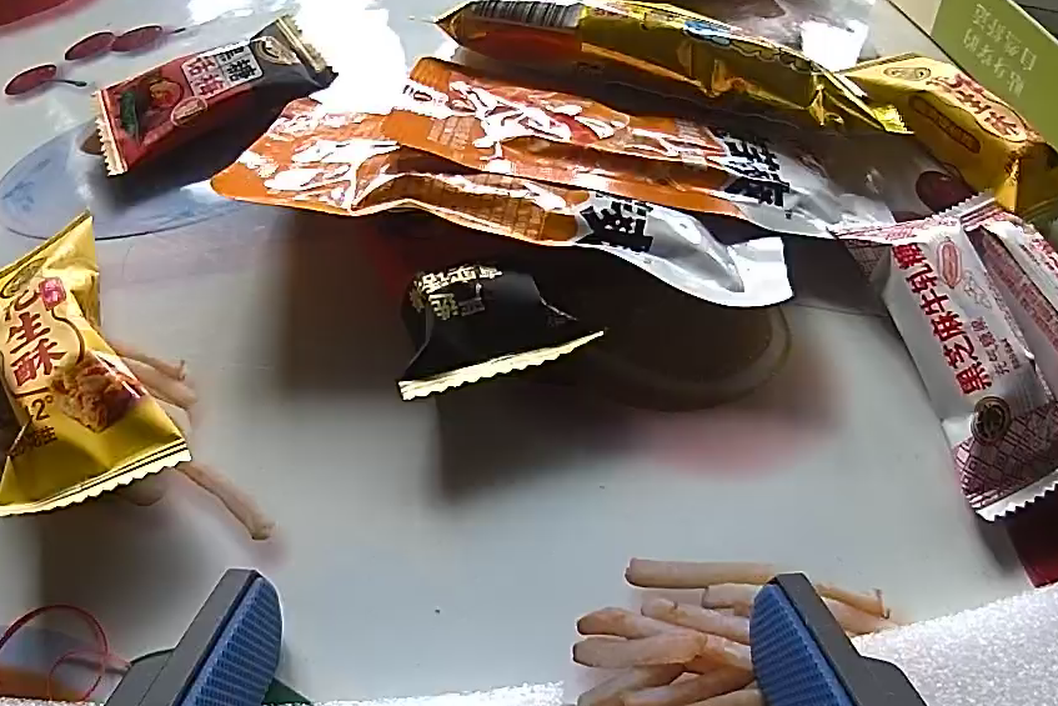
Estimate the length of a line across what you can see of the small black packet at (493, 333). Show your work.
True span ≈ 2.2 cm
Opposite edges: (475, 265), (504, 375)
Span in pixels = √((504 − 475)² + (375 − 265)²) = 114 px
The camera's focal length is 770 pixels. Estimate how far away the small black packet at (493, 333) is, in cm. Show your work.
Depth = focal length × true span / span in pixels = 770 × 2.2 / 114 = 14.9 cm
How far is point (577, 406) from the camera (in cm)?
14.6
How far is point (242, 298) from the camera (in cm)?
16.1
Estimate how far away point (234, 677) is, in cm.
9.5
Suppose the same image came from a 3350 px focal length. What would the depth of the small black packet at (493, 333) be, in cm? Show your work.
Depth = focal length × true span / span in pixels = 3350 × 2.2 / 114 = 64.6 cm
